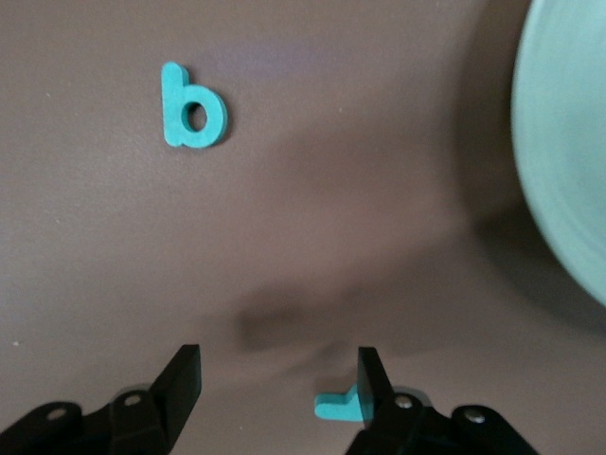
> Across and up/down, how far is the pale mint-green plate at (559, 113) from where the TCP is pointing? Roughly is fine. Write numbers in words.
right: one hundred eight millimetres / up: one hundred six millimetres
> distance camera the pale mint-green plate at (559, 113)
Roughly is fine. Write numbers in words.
one hundred forty millimetres
